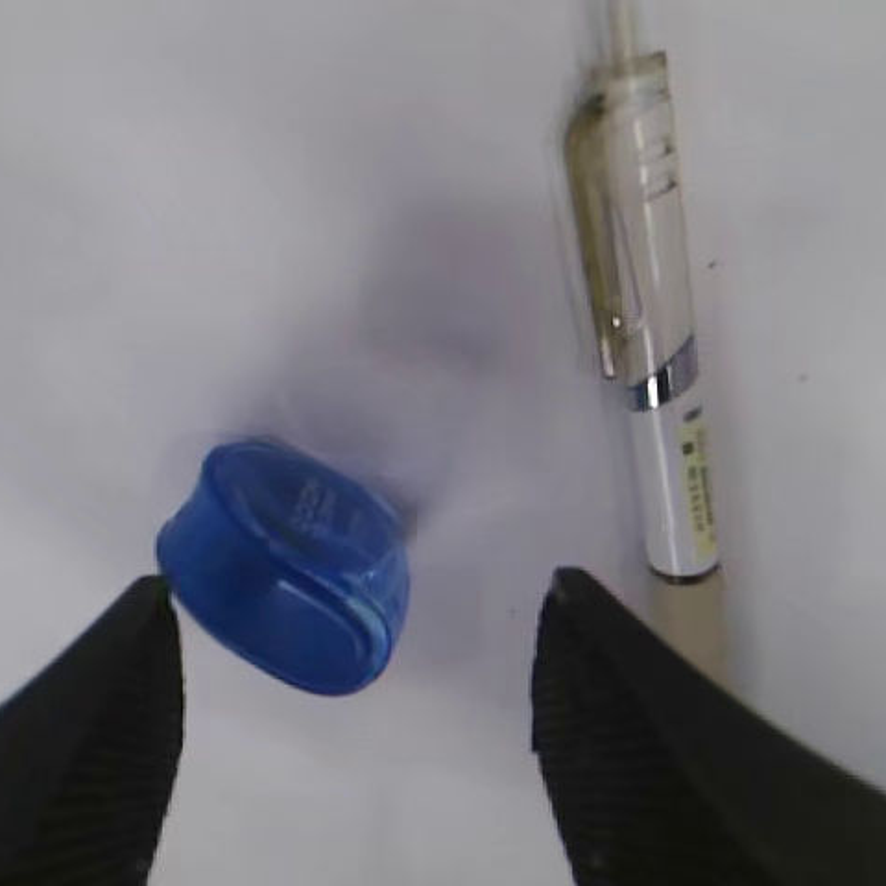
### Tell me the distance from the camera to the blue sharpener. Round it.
13 cm

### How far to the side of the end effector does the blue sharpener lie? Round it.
left by 1 cm

